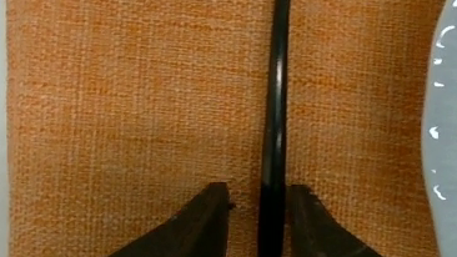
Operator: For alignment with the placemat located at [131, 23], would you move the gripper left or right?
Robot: Left.
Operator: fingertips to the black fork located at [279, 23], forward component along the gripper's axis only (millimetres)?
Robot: 38 millimetres.
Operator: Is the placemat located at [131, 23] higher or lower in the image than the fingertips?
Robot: Higher.
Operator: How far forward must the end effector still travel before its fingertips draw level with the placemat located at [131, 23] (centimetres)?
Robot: 4.0 centimetres.
